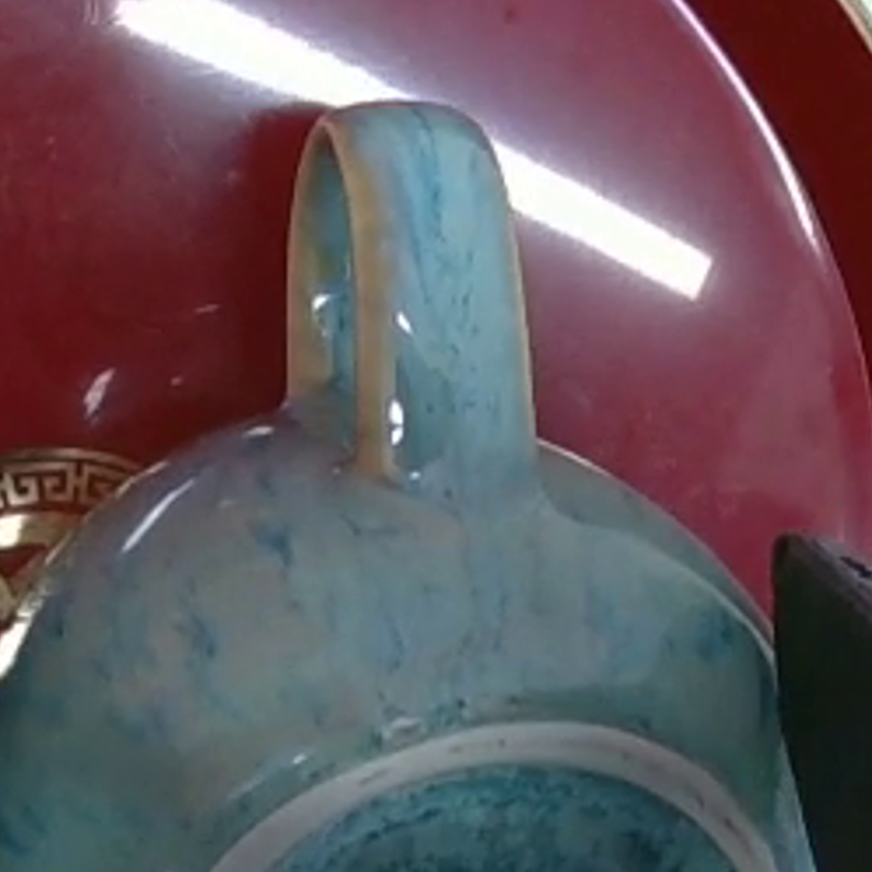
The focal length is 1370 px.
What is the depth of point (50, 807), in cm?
12.3
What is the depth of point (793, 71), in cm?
20.6
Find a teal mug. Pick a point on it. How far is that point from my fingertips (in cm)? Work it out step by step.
Where the fingertips would meet: at (370, 569), depth ~ 14.8 cm
Teal mug: at (379, 838), depth ~ 12.2 cm
Forward = object depth - fingertip depth = 12.2 - 14.8 = -2.6 cm
Right of the fingertips ~ 0.2 cm
Down from the fingertips ~ 2.0 cm
Total distance = sqrt(forward**2 + right**2 + down**2) = sqrt((-2.6)**2 + 0.2**2 + 2.0**2) = 3.3 cm
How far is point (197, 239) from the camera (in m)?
0.197
